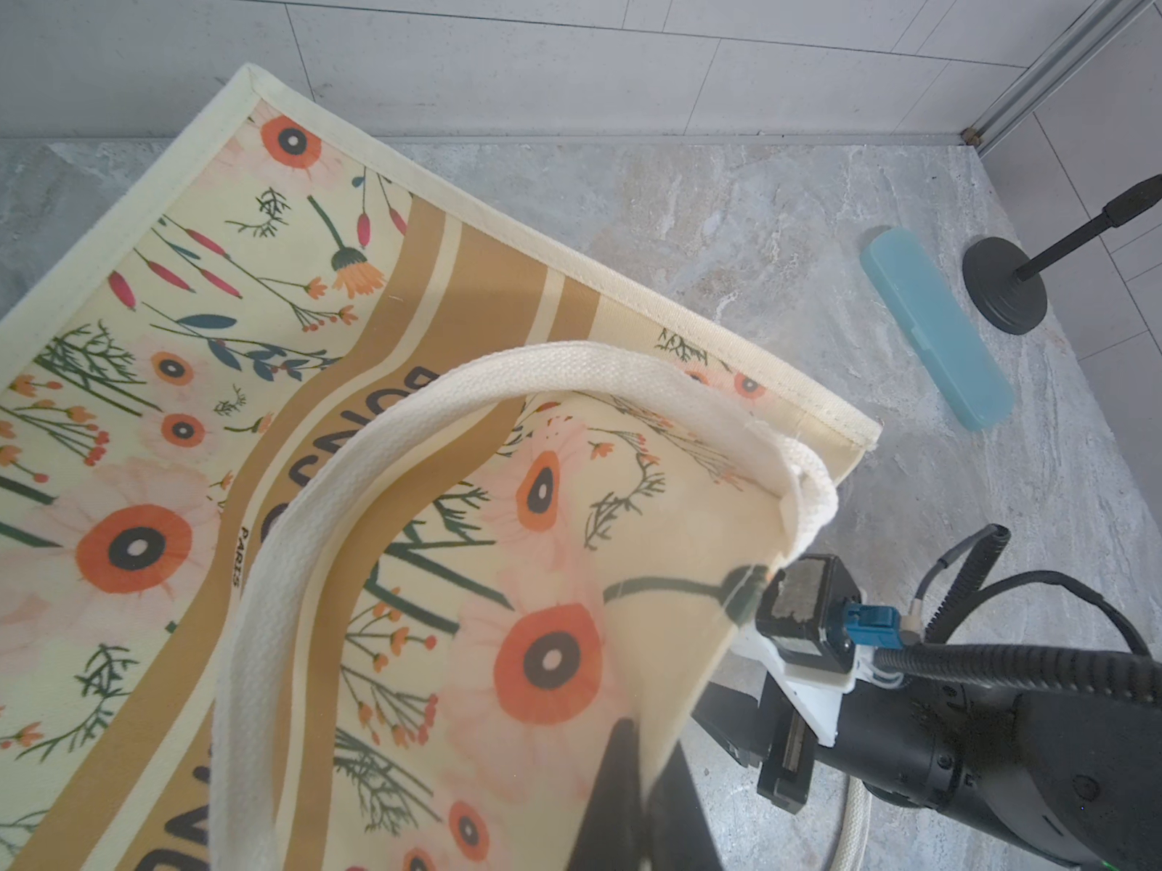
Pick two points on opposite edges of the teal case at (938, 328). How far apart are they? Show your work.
True span ≈ 21.8 cm
Opposite edges: (880, 236), (997, 422)
Span in pixels = √((997 − 880)² + (422 − 236)²) = 220 px
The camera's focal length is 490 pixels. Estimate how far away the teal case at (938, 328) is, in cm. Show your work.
Distance from the camera = focal length × true span ÷ span in pixels = 490 × 21.8 ÷ 220 = 48.6 cm
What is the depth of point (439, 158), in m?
0.380
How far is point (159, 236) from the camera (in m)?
0.268
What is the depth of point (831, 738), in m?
0.225
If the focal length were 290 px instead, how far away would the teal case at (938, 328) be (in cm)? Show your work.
Distance from the camera = focal length × true span ÷ span in pixels = 290 × 21.8 ÷ 220 = 28.7 cm
